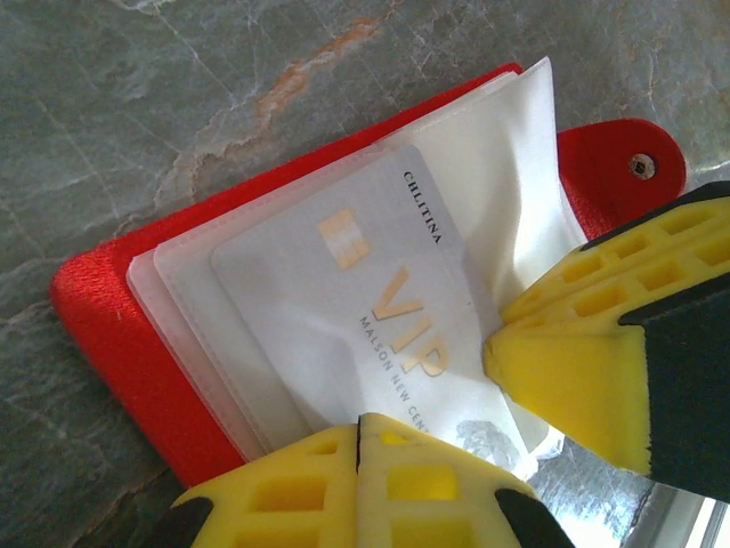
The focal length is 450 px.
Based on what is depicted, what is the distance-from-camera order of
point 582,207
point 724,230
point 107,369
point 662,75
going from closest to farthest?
point 107,369
point 724,230
point 582,207
point 662,75

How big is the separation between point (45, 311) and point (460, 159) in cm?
9.7

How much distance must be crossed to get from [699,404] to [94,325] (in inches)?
4.17

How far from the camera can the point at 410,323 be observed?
102 millimetres

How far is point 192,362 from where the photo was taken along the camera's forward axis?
78 millimetres

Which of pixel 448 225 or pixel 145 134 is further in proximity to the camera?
pixel 448 225

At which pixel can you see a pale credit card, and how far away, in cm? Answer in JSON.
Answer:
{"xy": [343, 308], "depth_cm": 9.4}

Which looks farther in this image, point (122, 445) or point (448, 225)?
point (448, 225)

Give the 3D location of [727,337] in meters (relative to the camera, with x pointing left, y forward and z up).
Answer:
(-0.063, 0.076, -0.011)

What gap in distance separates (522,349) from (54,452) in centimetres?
9.2

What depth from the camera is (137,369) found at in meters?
0.073

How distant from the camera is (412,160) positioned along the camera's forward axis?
0.108 m

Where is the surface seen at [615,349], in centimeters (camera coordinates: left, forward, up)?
(-4.8, 8.3, -1.4)

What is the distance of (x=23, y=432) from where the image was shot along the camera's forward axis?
68 millimetres

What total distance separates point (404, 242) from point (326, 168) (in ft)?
0.080

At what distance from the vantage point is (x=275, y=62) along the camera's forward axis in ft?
0.349

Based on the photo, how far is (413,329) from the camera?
103 mm

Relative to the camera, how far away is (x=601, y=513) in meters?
0.153
